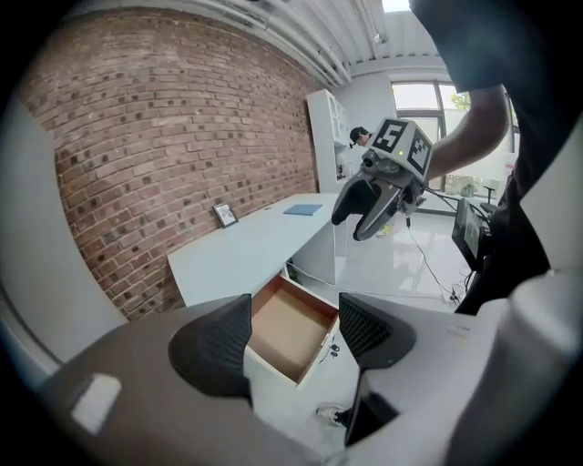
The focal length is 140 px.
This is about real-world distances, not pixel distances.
**Point <314, 127> to point <217, 284>, how far?**
The distance is about 180.2 centimeters.

**Point <194, 258> to point <176, 230>, how far?**
The distance is about 24.1 centimeters.

**Point <341, 136> to point <404, 144>, how far?**
The distance is about 194.0 centimeters.

**What's the camera's distance to point <229, 339>?**
Its depth is about 5.9 centimeters.

**If I'm looking through this camera, how far away is point <217, 284>?**
I'd estimate 36.3 centimeters.

**Compute the depth difference, point <176, 230> minus point <404, 144>.**
It's 46.6 centimeters farther away.

**Between point <314, 127> and point <194, 258>, what's closest to the camera?**
Looks like point <194, 258>.

